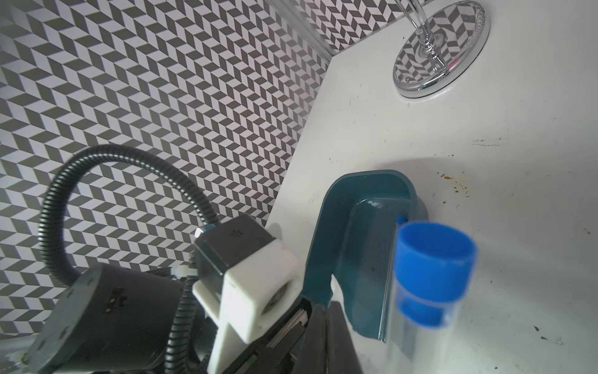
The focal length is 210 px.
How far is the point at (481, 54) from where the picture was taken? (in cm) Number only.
30

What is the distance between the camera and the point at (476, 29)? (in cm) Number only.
30

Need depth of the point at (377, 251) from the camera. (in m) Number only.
0.31

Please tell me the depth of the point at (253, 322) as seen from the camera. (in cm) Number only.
8

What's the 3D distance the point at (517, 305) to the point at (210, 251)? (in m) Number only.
0.26

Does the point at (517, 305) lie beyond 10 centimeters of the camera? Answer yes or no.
yes

